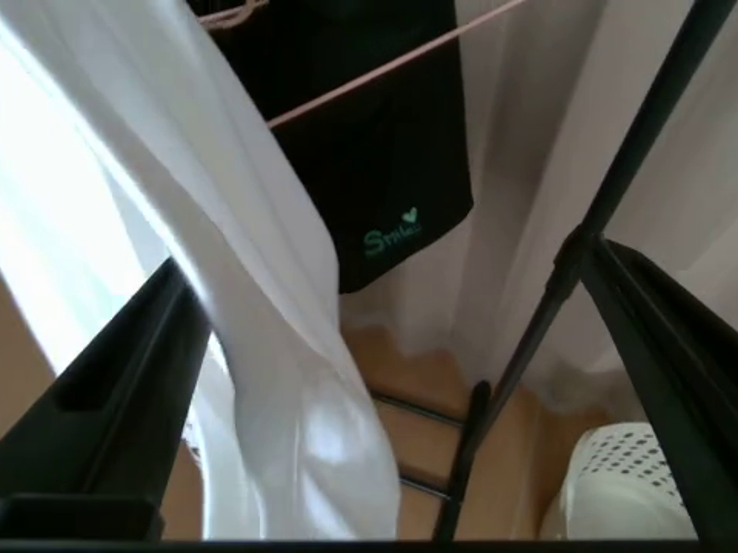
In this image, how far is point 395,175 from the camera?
24.61 inches

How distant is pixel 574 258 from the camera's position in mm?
451

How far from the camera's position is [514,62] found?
626 millimetres

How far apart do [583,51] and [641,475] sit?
890 mm

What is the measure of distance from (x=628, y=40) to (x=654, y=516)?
3.256 feet

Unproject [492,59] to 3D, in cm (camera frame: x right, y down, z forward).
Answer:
(15.7, -27.7, 63.9)

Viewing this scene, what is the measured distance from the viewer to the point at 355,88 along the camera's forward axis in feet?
1.64

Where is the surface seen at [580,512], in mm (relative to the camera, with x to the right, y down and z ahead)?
(448, 500, 1061)

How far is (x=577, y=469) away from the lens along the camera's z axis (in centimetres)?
88.0

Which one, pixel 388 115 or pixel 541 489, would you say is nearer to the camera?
pixel 388 115

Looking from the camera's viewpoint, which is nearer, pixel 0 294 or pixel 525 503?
pixel 525 503

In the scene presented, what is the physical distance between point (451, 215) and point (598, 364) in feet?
1.99

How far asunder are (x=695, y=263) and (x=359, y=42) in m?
0.61

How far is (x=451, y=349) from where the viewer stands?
51.55 inches

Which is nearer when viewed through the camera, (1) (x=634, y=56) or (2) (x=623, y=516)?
(1) (x=634, y=56)

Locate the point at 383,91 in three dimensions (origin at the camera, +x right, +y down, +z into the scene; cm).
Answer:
(1.5, -19.3, 52.3)

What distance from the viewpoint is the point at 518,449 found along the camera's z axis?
1194 millimetres

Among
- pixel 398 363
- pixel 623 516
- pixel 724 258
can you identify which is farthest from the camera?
pixel 398 363

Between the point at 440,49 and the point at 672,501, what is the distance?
103.2 cm

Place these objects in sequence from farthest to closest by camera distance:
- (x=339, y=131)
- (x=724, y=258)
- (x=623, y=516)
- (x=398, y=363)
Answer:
(x=398, y=363)
(x=623, y=516)
(x=724, y=258)
(x=339, y=131)

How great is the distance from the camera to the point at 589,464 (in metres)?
1.02

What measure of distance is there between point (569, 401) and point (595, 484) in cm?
23.3

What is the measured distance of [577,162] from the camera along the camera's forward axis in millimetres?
662
